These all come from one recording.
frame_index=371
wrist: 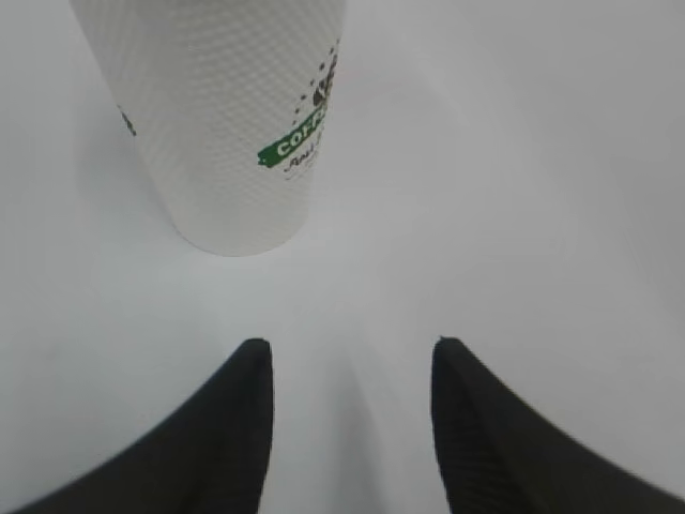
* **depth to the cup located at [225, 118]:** 13.9 cm
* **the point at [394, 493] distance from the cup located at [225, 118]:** 11.7 cm
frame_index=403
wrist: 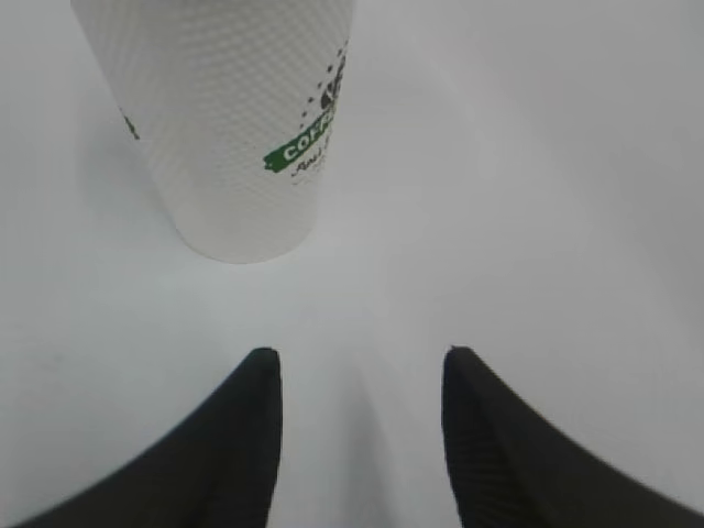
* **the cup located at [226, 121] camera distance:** 13.8 cm
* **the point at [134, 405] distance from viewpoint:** 16.9 cm
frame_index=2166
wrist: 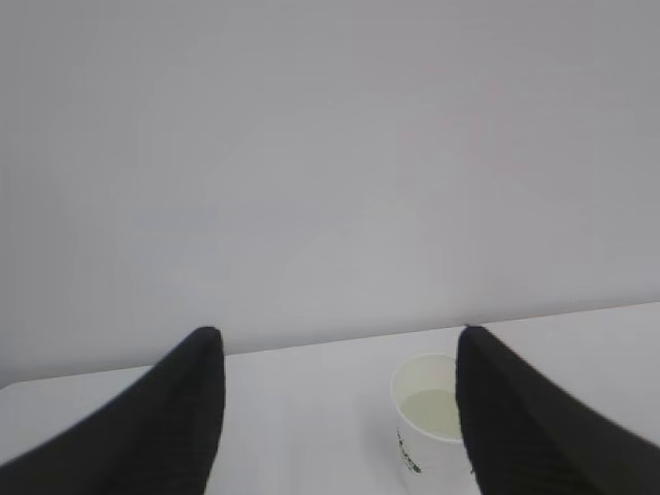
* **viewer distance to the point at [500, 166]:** 52.7 cm
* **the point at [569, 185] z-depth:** 55.4 cm
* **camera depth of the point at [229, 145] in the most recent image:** 47.1 cm
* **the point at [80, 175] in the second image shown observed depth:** 22.7 cm
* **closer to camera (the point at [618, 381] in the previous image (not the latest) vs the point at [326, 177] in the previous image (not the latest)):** the point at [618, 381] in the previous image (not the latest)
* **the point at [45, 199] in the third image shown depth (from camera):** 47.3 cm
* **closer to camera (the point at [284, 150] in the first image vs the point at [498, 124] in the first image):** the point at [284, 150] in the first image
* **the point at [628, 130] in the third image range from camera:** 52.3 cm
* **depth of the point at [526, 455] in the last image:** 8.1 cm
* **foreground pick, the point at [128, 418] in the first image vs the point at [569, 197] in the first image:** the point at [128, 418] in the first image
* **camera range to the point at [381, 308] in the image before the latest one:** 19.6 cm
